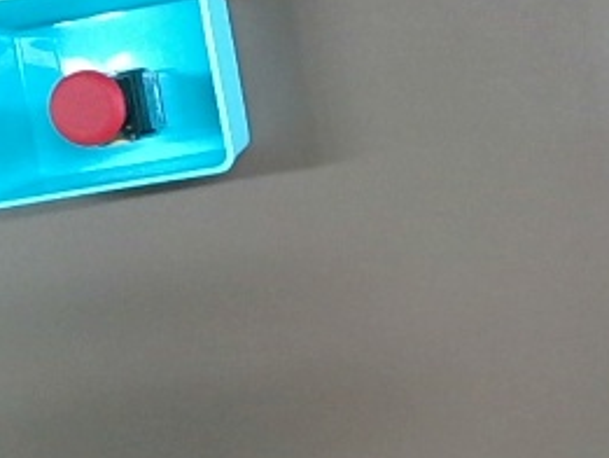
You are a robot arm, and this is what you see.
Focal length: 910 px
[request] Distance of the spot at pixel column 535, row 169 from the lens? (in cm) Roughly is fine. Spell it out.
[reply] Fifty-one centimetres.
[request] Is distance camera to the spot at pixel column 603, row 195 smaller than 29 centimetres?
[reply] No.
[request] Give the depth of the spot at pixel column 164, row 167 relative to the camera. (in cm) Roughly is fine. Spell it out.
[reply] Fifty-one centimetres.
[request] how far is the spot at pixel column 535, row 169 from the spot at pixel column 460, row 127 in real life
(in cm) Roughly is fine. Spell it out.
[reply] Five centimetres.
[request] Work out how far the spot at pixel column 603, row 195 is from the spot at pixel column 164, row 167. (in cm) Roughly is fine. Spell it out.
[reply] Twenty-five centimetres.
[request] The spot at pixel column 605, row 174 from the spot at pixel column 253, row 244, distance? (in cm) Roughly is fine. Spell it out.
[reply] Twenty-one centimetres.
[request] I'd like the distance from the camera to the spot at pixel column 486, row 325. (in cm) Roughly is fine. Spell it out.
[reply] Fifty-three centimetres.
[request] From the camera, how far is the spot at pixel column 605, row 174? (in cm) Roughly is fine. Spell it out.
[reply] Fifty centimetres.
